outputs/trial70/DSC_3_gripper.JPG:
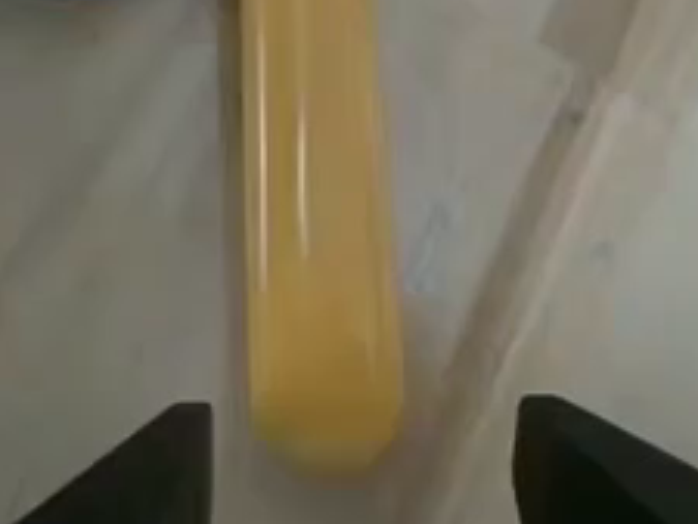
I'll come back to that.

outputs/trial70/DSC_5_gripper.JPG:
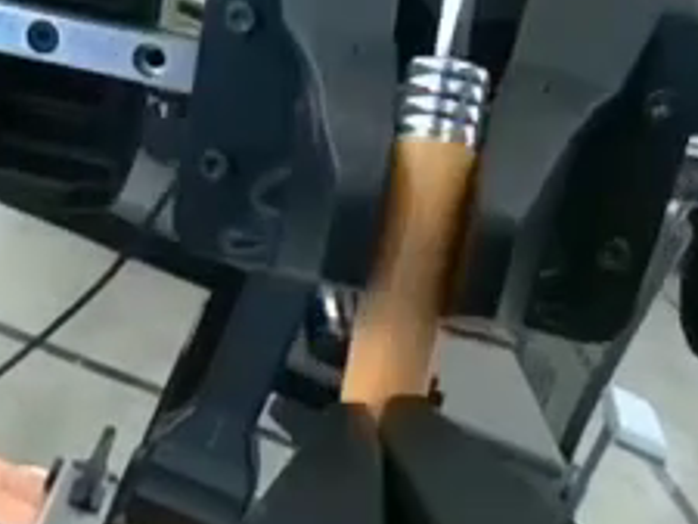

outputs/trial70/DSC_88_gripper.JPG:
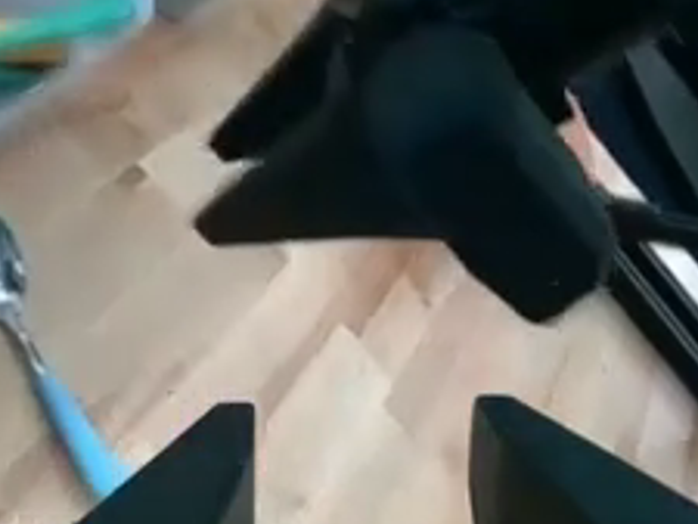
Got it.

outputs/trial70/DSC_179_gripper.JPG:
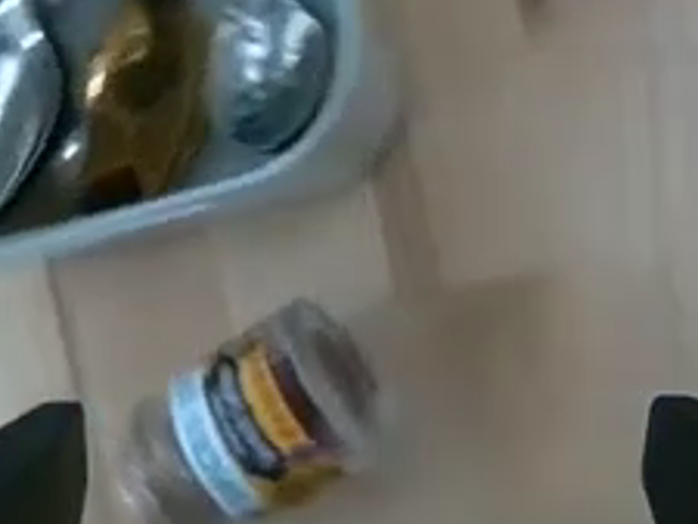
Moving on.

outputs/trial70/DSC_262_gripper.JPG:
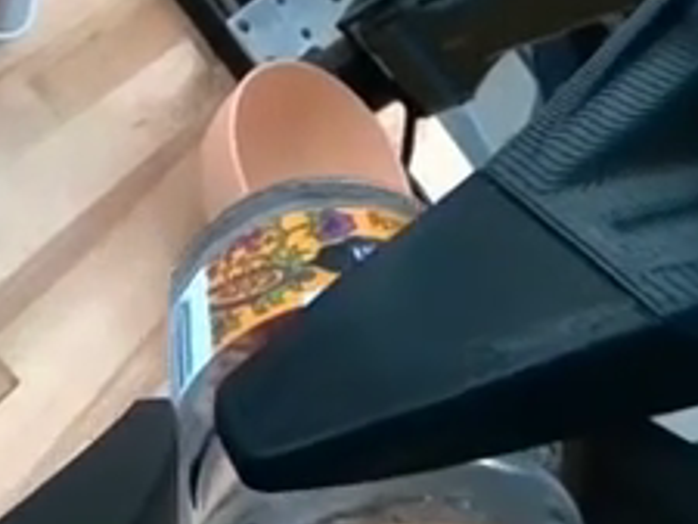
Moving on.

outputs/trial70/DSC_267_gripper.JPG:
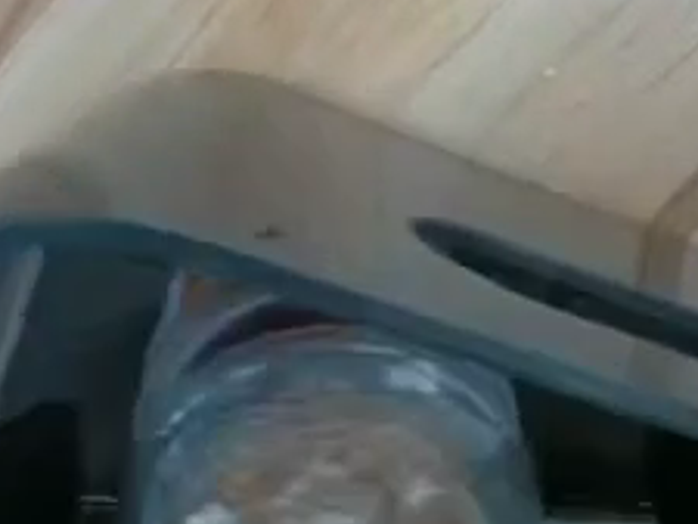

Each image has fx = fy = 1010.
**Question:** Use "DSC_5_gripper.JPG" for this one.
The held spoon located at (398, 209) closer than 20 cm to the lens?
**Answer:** yep

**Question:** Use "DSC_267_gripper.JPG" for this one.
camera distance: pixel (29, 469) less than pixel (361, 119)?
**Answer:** yep

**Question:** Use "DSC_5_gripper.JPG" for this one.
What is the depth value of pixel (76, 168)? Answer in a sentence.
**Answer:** Measured from the camera, pixel (76, 168) is 19.1 cm away.

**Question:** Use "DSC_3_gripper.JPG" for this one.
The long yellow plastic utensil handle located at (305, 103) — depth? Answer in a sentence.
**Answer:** The long yellow plastic utensil handle located at (305, 103) sits 11.4 cm from the camera.

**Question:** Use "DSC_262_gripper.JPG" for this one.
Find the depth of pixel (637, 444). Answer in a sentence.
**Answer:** Pixel (637, 444) is at a depth of 9.2 cm.

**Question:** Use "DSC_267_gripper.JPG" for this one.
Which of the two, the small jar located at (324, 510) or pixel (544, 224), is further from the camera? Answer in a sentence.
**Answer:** Between the small jar located at (324, 510) and pixel (544, 224), the greater distance from the camera belongs to pixel (544, 224).

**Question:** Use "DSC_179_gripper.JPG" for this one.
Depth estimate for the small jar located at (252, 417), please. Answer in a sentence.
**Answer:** The small jar located at (252, 417) lies at roughly 21.9 cm from the camera.

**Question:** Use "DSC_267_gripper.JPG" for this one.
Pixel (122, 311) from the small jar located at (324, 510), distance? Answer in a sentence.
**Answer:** The real-world distance between pixel (122, 311) and the small jar located at (324, 510) is approximately 7.1 cm.

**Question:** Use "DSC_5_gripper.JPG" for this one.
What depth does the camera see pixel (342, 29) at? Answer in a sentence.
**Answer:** The camera is separated from pixel (342, 29) by 14.1 cm.

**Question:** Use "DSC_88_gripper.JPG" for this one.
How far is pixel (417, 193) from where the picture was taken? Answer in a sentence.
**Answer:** Measured from the camera, pixel (417, 193) is 20.7 cm away.

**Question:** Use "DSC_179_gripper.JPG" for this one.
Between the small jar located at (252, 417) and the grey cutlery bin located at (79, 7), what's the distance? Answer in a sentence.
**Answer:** The vector from the small jar located at (252, 417) to the grey cutlery bin located at (79, 7) has a length of 11.2 cm.

